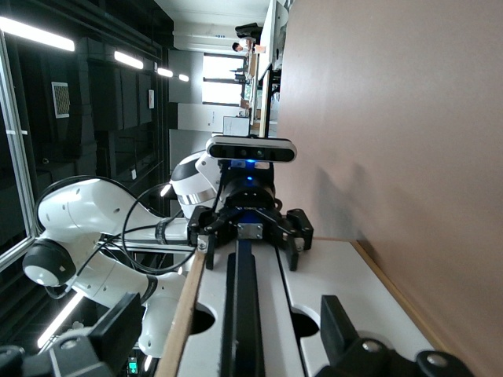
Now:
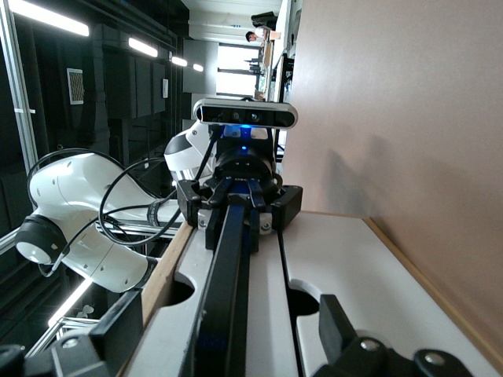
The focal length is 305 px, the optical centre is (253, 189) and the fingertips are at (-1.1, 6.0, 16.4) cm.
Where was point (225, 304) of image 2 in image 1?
[250, 334]
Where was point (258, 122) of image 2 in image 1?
[262, 158]
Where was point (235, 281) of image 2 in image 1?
[254, 312]
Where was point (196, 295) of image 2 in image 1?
[218, 323]
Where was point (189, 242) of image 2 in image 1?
[203, 273]
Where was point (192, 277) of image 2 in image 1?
[212, 306]
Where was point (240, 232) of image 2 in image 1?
[250, 262]
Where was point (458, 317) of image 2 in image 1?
[431, 333]
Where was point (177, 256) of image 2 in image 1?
[195, 288]
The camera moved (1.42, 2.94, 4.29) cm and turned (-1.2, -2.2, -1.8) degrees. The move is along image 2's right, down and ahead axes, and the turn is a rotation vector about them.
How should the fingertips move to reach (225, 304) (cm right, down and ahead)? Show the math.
In image 1: (250, 334)
Lens distortion: small
Corrected for the turn = (250, 334) rotated by (1.2, 2.2, 1.8) degrees = (257, 326)
Disparity in x = 257 - 225 = 32 px
Pixels from centre = 257 - 253 = 4 px
Depth = (focal length × move right - pixels from centre × move ahead) / disparity = (305 × 1.42 - 4 × 4.29) / 32 = (433.1 - 17.16) / 32 = 415.94 / 32 = 13.0 cm
Right of the camera = (x - centre x) × depth / focal length = (225 - 253) × 13.0 / 305 = -1.2 cm
Down from the camera = (y - centre y) × depth / focal length = (304 - 189) × 13.0 / 305 = 4.9 cm
From the fingertips = (right, down, depth) - fingertips = (-1.2, 4.9, 13.0) - (-1.1, 6.0, 16.4) = (-0.1, -1.1, -3.4) cm
Is that point where the fingertips would close? maybe
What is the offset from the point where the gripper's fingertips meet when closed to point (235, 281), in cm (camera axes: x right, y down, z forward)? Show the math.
In image 1: (254, 312)
Lens distortion: small
Corrected for the turn = (254, 312) rotated by (1.2, 2.2, 1.8) degrees = (262, 305)
Disparity in x = 262 - 235 = 27 px
Pixels from centre = 262 - 253 = 9 px
Depth = (focal length × move right - pixels from centre × move ahead) / disparity = (305 × 1.42 - 9 × 4.29) / 27 = (433.1 - 38.61) / 27 = 394.49 / 27 = 14.6 cm
Right of the camera = (x - centre x) × depth / focal length = (235 - 253) × 14.6 / 305 = -0.9 cm
Down from the camera = (y - centre y) × depth / focal length = (281 - 189) × 14.6 / 305 = 4.4 cm
From the fingertips = (right, down, depth) - fingertips = (-0.9, 4.4, 14.6) - (-1.1, 6.0, 16.4) = (0.2, -1.6, -1.8) cm
Is that point where the fingertips would close? maybe
